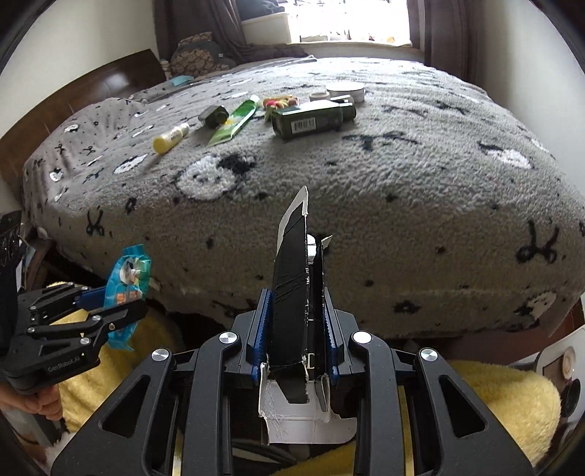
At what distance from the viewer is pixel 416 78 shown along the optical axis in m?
0.473

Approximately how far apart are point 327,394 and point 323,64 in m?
1.008

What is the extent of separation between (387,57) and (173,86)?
1544 mm

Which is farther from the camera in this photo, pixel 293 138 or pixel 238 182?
pixel 293 138

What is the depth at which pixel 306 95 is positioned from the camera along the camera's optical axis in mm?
384

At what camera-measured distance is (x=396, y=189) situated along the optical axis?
168mm

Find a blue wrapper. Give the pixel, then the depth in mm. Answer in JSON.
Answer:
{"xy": [128, 278], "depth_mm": 157}

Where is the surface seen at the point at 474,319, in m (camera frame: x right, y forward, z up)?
(0.211, 0.185, -0.091)

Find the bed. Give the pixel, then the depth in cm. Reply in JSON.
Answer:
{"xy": [402, 190], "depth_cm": 16.6}

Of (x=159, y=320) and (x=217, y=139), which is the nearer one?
(x=217, y=139)

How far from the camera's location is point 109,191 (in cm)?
28.0

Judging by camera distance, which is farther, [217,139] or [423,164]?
[217,139]

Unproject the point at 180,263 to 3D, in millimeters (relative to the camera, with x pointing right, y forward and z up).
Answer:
(-131, 243, -26)

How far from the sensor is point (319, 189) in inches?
7.31

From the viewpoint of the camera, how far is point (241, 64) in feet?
4.467

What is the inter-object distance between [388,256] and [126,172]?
1.351 feet

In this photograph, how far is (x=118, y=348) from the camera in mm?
132

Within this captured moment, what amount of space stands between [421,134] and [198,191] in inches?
10.49

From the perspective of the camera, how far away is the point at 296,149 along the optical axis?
219 mm

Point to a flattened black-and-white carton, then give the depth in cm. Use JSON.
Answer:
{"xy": [292, 293], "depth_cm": 9.5}
